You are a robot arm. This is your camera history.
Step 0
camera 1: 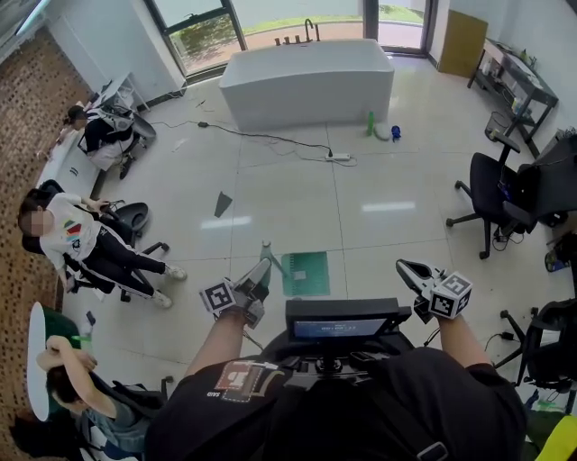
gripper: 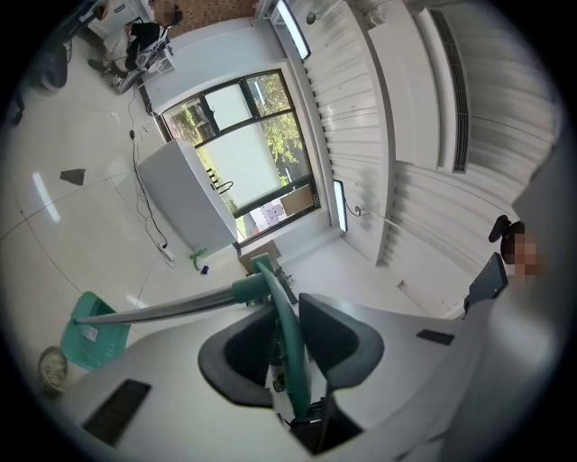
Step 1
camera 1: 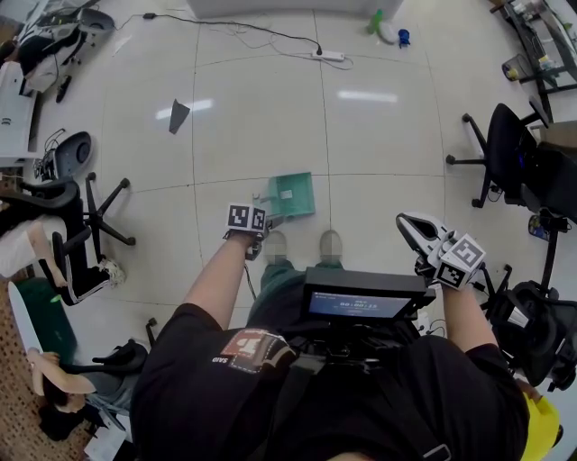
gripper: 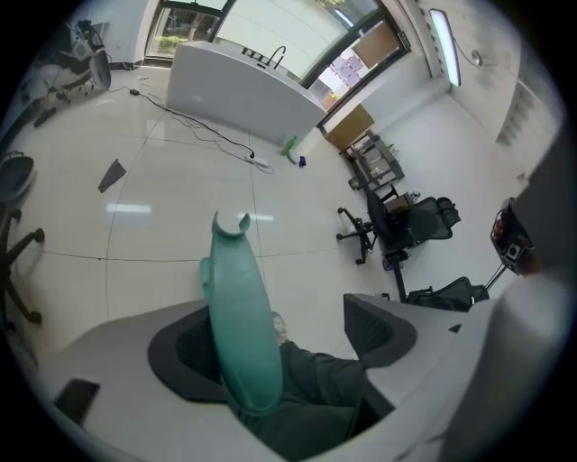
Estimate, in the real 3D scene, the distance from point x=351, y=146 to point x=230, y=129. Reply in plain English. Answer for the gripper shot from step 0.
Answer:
About 12.3 ft apart.
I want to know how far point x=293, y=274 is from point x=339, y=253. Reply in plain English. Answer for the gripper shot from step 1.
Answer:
Close to 3.1 ft.
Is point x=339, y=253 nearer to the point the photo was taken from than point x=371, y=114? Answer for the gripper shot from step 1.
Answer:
yes
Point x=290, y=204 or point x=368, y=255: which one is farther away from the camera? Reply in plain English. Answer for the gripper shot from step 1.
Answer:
Point x=368, y=255 is deeper.
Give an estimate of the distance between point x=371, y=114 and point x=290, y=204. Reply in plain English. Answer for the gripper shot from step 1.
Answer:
About 15.0 ft apart.
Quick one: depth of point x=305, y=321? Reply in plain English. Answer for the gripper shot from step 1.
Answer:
I'd say 4.0 ft.
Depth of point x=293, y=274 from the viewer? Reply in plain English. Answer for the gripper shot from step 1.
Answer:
Maybe 4.5 ft.
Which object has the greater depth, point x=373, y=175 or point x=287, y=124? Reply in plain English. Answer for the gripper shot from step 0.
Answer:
point x=287, y=124
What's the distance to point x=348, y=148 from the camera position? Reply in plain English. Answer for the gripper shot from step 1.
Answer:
It's about 13.6 ft away.
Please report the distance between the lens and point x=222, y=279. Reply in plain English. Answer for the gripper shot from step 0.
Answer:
It's about 10.0 ft away.
